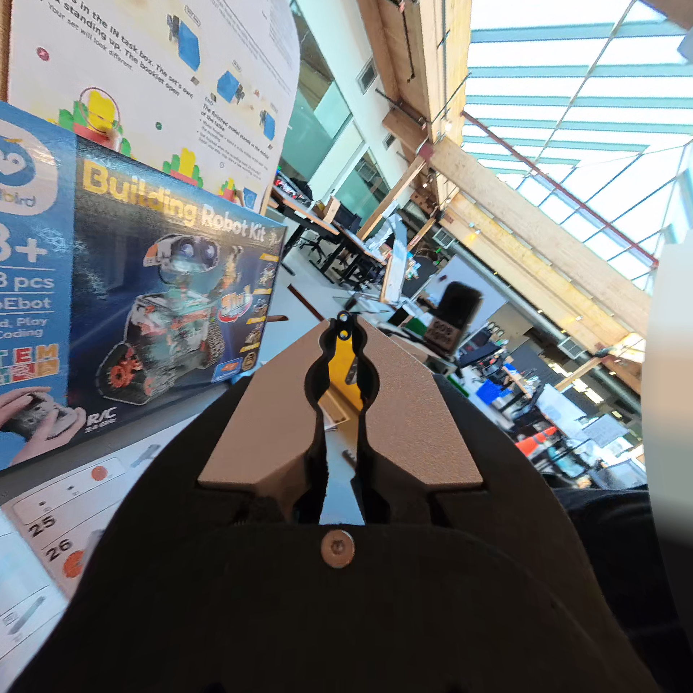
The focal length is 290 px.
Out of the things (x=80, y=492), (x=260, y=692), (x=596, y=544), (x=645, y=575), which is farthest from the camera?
(x=596, y=544)

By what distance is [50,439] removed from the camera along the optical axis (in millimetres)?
219

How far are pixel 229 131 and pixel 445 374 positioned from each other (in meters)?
0.377

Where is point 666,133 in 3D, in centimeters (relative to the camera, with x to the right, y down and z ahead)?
(479.8, -319.3, 435.5)

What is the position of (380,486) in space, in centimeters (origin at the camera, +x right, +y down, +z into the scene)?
(0.9, 3.5, 7.2)

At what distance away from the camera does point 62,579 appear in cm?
19.2

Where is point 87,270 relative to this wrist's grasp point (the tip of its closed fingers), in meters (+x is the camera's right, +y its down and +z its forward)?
(-0.178, -0.038, 0.048)

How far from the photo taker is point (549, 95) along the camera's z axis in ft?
15.827

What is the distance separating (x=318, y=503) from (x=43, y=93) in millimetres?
445

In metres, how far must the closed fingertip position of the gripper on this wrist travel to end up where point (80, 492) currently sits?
0.256

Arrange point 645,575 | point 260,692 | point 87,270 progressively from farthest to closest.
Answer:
1. point 645,575
2. point 87,270
3. point 260,692

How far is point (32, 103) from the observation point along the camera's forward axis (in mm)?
203

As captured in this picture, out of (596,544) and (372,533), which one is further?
(596,544)

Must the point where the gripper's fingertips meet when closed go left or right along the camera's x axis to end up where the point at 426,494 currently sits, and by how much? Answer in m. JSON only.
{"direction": "right", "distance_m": 0.018}

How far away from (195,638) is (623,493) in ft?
1.594

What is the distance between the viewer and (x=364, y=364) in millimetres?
102

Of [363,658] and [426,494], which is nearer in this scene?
[363,658]

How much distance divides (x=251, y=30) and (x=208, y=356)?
14.28 inches

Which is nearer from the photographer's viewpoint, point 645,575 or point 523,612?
point 523,612

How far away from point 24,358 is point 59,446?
83 mm

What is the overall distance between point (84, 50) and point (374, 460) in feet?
1.140

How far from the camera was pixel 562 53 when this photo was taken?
415.3cm

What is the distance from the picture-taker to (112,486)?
0.245 meters

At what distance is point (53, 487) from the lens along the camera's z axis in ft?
0.723

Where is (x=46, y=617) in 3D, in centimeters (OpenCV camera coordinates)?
(-17.7, 16.0, 17.2)

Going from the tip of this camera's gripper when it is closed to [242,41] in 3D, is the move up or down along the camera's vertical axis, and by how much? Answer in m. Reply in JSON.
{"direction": "up", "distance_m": 0.313}

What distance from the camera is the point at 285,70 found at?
379mm
